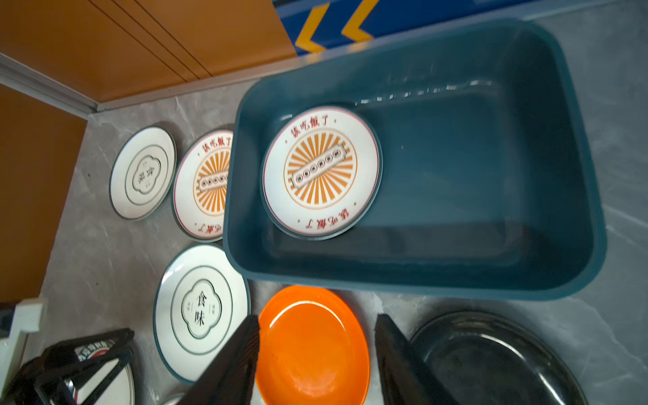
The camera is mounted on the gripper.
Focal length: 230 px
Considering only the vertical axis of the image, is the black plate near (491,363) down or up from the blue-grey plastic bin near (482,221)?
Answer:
Down
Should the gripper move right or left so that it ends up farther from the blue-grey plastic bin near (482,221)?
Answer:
Left
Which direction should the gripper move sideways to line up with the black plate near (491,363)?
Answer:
Right
